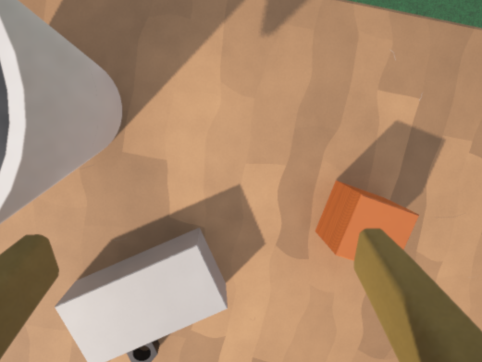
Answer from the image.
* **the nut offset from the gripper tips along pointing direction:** 4.9 cm.
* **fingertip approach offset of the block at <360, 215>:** 5.4 cm.
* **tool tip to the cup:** 5.8 cm.
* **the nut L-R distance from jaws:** Left: 4.8 cm.
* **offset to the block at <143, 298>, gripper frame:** Left: 3.9 cm, down: 6.7 cm, forward: 4.2 cm.
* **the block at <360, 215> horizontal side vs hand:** Right.
